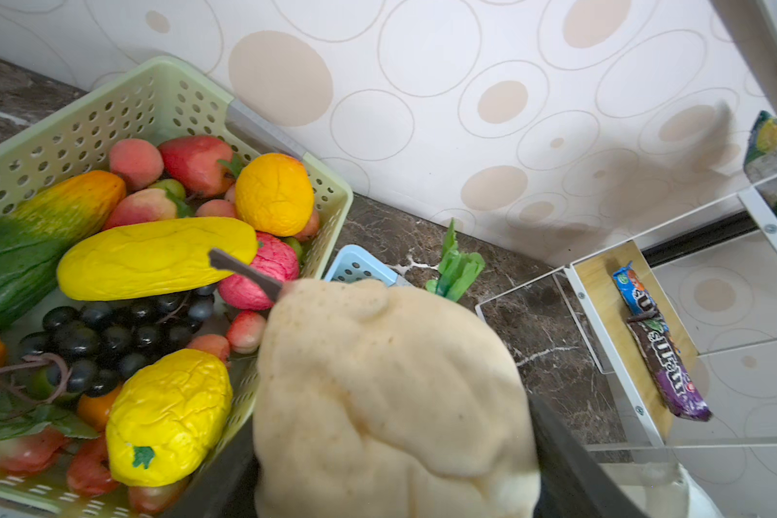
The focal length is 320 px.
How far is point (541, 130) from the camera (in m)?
0.426
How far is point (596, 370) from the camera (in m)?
0.645
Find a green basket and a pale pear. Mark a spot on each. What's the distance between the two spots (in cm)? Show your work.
Green basket: pixel (89, 108), depth: about 24.2 cm
Pale pear: pixel (381, 369), depth: about 6.9 cm
Gap in the image plane: about 25.6 cm
Depth gap = 24.2 - 6.9 = 17.3 cm
Total distance = sqrt(gap in the image plane^2 + depth gap^2) = sqrt(25.6^2 + 17.3^2) = 30.9 cm
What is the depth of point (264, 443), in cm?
6.7
